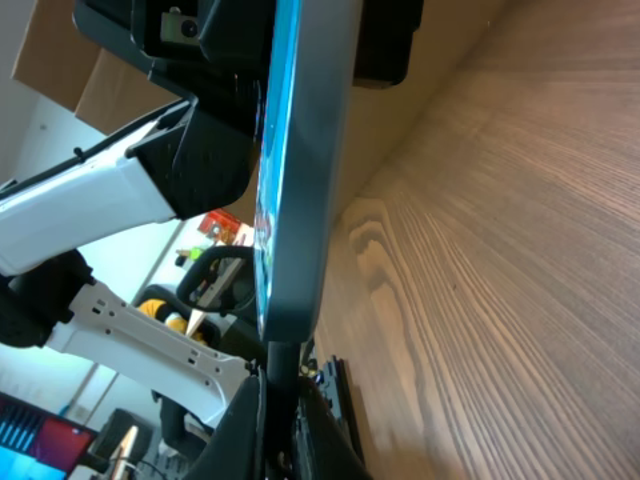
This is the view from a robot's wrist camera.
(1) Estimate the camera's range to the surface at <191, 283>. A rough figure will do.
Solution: about 199 cm
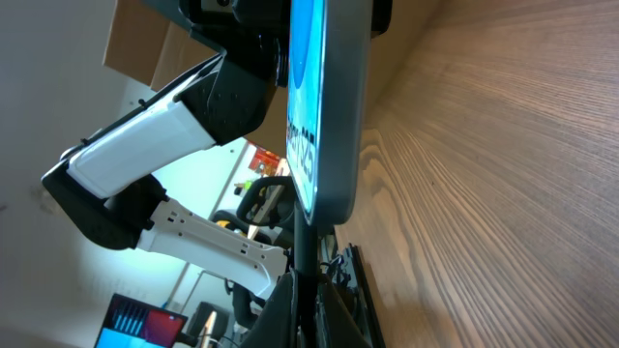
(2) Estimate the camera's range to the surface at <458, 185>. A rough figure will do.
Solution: about 44 cm
